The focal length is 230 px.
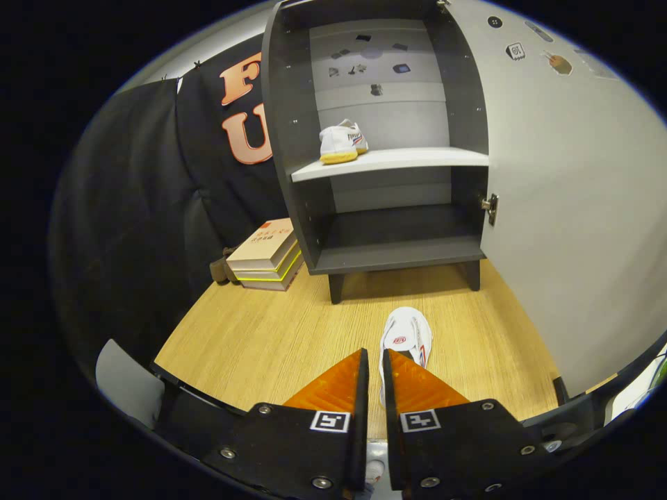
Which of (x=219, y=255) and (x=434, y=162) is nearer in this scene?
(x=434, y=162)

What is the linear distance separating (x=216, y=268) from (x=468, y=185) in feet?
2.389

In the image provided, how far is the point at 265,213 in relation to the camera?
3.079 ft

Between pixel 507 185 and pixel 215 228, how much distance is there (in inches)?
44.34

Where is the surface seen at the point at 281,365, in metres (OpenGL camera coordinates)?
(-0.107, -0.241, -0.364)

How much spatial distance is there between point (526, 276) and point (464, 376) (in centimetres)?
19.7

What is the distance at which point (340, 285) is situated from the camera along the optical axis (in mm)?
506

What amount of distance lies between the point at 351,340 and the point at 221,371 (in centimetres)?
29.2

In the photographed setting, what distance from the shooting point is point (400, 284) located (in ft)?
1.650

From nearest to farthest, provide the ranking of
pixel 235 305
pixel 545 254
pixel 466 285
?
pixel 545 254 < pixel 466 285 < pixel 235 305

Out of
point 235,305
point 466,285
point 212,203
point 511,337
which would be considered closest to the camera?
point 511,337

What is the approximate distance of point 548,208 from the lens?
6.04 inches

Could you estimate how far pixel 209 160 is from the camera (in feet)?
2.768

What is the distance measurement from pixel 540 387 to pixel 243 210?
1166 mm

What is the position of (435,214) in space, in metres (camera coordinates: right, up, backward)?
(0.251, 0.106, -0.522)

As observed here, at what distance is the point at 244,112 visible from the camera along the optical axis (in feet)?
2.308

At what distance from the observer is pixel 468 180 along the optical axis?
0.392 m

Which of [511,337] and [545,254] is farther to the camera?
[511,337]

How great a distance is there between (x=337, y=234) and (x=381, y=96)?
427 millimetres

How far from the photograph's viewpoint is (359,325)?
0.419m

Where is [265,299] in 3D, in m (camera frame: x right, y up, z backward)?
(-0.184, -0.146, -0.569)

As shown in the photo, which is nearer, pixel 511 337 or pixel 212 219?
pixel 511 337

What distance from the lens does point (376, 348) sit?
355mm
